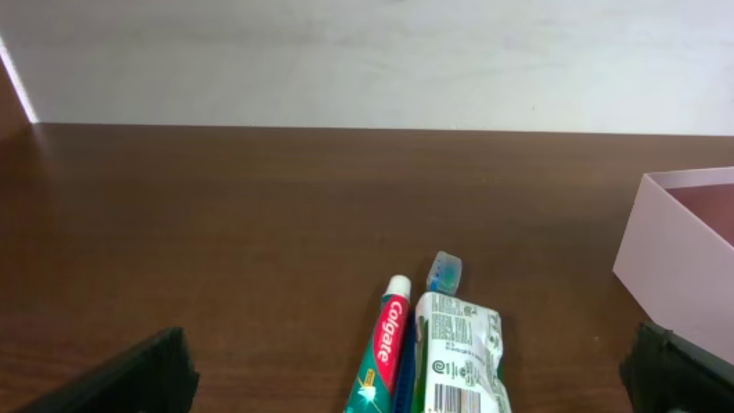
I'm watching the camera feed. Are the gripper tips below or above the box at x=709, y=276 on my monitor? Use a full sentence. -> In the photo, the gripper tips are below the box at x=709, y=276.
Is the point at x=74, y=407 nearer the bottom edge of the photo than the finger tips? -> Yes.
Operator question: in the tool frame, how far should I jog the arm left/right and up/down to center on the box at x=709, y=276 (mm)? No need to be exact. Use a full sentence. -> The gripper should go 172 millimeters to the right and 87 millimeters down.
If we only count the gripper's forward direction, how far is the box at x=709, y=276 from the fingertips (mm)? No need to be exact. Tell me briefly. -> Approx. 141 millimeters.
